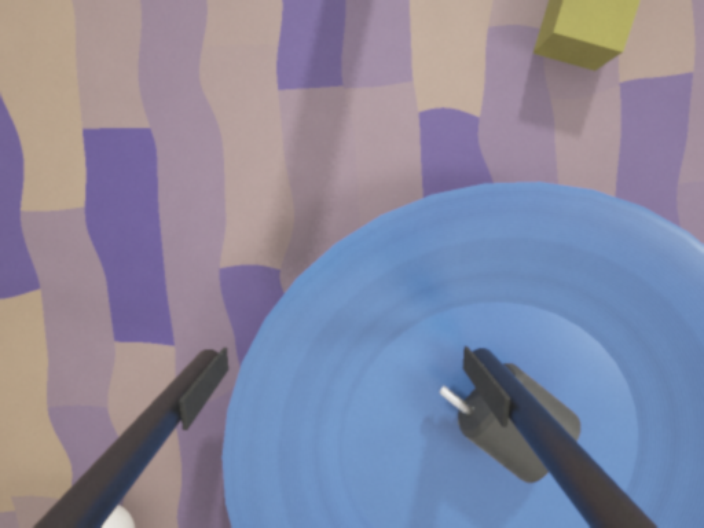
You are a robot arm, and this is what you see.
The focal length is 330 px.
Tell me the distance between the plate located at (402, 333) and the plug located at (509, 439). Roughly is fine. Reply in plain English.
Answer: My estimate is 0.06 m.
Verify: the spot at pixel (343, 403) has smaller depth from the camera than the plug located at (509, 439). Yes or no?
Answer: No.
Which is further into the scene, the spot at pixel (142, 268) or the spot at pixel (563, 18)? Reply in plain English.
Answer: The spot at pixel (142, 268), it's more distant.
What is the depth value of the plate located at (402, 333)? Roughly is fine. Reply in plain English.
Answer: Maybe 0.15 m.
